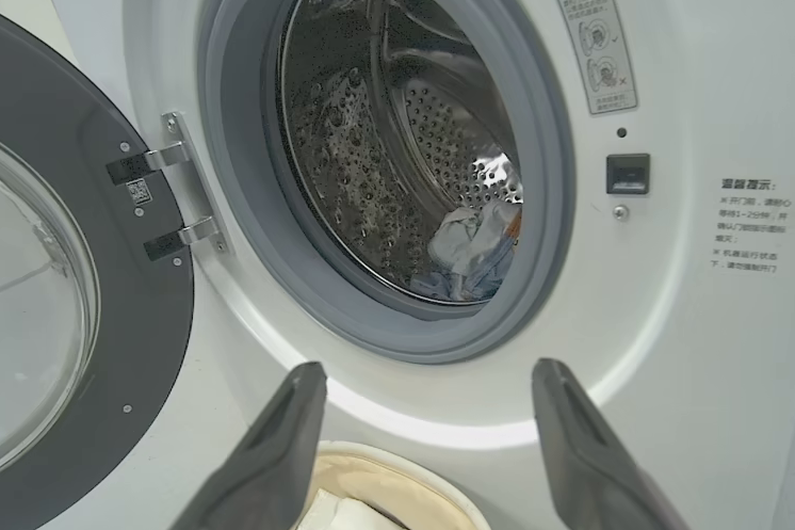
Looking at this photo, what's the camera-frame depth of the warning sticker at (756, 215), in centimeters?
23.0
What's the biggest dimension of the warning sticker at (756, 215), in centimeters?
4.3
